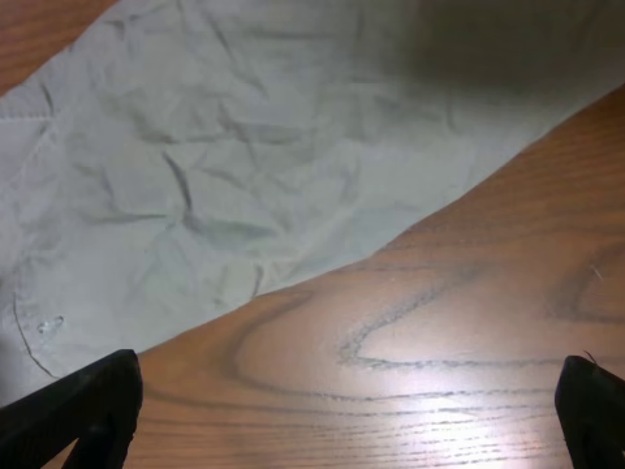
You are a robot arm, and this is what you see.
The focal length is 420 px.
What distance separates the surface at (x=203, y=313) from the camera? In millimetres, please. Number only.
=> 317
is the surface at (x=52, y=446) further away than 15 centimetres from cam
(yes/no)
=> No
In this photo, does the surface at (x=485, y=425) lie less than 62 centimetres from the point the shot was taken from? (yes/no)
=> Yes
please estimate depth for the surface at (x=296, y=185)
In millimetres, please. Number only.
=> 288
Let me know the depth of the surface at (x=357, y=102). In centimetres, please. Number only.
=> 26.8
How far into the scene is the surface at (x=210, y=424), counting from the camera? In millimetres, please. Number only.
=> 332
